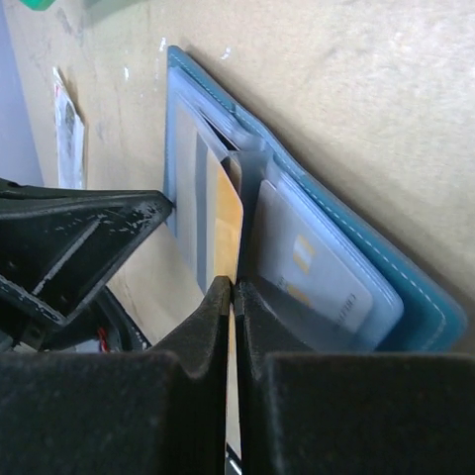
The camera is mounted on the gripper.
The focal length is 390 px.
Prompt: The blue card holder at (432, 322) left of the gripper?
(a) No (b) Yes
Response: a

